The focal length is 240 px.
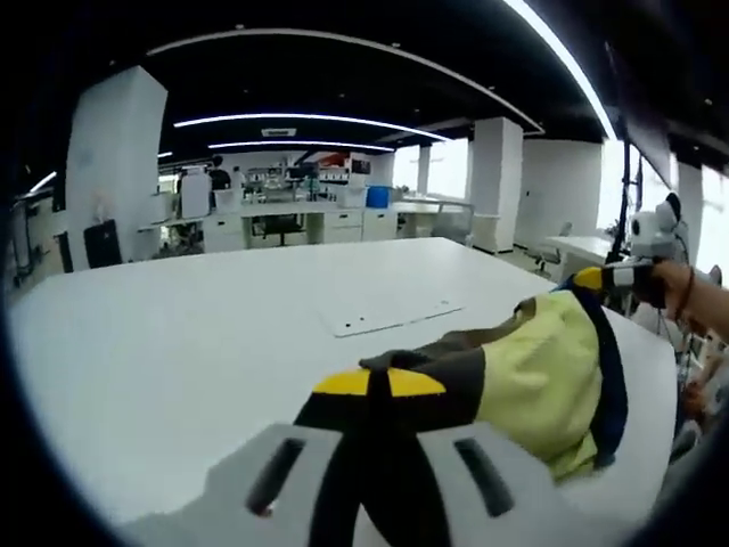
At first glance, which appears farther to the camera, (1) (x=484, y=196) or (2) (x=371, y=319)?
(1) (x=484, y=196)

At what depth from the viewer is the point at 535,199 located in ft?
13.369

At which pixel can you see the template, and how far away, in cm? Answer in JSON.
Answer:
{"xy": [395, 318], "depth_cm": 45.8}

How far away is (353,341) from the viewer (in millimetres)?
382

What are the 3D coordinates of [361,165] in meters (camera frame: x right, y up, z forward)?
(-0.304, 2.345, 5.095)

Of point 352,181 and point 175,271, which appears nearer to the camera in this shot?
point 175,271

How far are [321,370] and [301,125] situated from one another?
20.846 ft

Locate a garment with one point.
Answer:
(535, 376)

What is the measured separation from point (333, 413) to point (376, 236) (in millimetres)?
2497

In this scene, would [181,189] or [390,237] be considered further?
[390,237]

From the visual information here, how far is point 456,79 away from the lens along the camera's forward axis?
8.470ft

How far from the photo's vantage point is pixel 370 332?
0.411m

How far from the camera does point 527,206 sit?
4.277m

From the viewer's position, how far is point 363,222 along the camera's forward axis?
2434 millimetres

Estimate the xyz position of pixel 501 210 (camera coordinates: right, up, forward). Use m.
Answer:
(2.302, 1.075, 3.849)

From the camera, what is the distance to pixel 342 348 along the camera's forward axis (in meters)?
0.362

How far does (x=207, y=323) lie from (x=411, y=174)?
6.251 meters

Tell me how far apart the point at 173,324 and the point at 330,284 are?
39.0 cm

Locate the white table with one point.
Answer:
(171,365)

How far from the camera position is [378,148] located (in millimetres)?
5959
